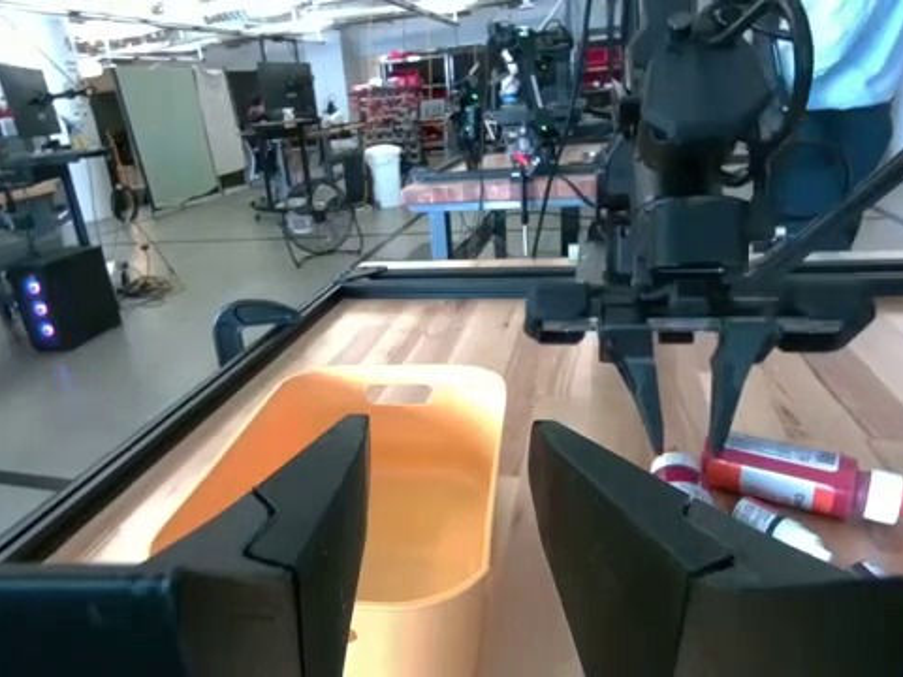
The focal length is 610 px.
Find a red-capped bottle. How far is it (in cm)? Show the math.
Pixel: (813, 480)
Edge pixels: (828, 514), (842, 455)
Apparent span = √((842 − 828)² + (514 − 455)²) = 61 px
Actual span ≈ 3.3 cm
Distance from the camera = focal length × actual span / apparent span = 610 × 3.3 / 61 = 33.0 cm
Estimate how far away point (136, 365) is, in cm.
312.4
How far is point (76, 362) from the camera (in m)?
3.240
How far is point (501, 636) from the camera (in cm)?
29.4
